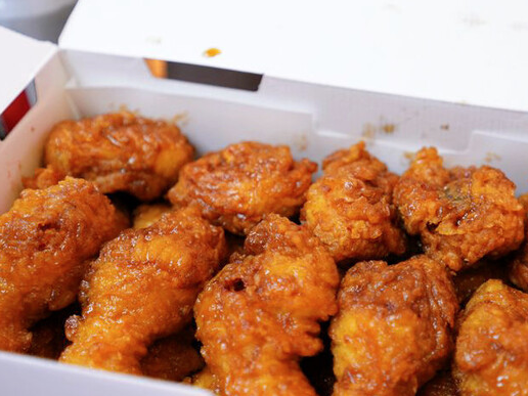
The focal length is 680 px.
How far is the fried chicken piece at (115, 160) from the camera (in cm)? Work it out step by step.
Edge pixels: (46, 137), (194, 158)
Physical size ≈ 6.9 cm
Apparent size = sqrt((194 - 46)^2 + (158 - 137)^2) = 149 px
Distance = focal length * physical size / apparent size = 680 * 6.9 / 149 = 31.5 cm
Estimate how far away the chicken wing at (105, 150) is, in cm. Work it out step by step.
Edge pixels: (46, 138), (193, 160)
Physical size ≈ 6.8 cm
Apparent size = sqrt((193 - 46)^2 + (160 - 138)^2) = 149 px
Distance = focal length * physical size / apparent size = 680 * 6.8 / 149 = 31.0 cm
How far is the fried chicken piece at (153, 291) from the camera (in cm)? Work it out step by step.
Edge pixels: (189, 208), (101, 370)
Physical size ≈ 7.0 cm
Apparent size = sqrt((189 - 101)^2 + (370 - 208)^2) = 184 px
Distance = focal length * physical size / apparent size = 680 * 7.0 / 184 = 25.9 cm
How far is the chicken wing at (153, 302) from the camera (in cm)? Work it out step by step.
Edge pixels: (188, 208), (99, 370)
Physical size ≈ 7.0 cm
Apparent size = sqrt((188 - 99)^2 + (370 - 208)^2) = 185 px
Distance = focal length * physical size / apparent size = 680 * 7.0 / 185 = 25.7 cm
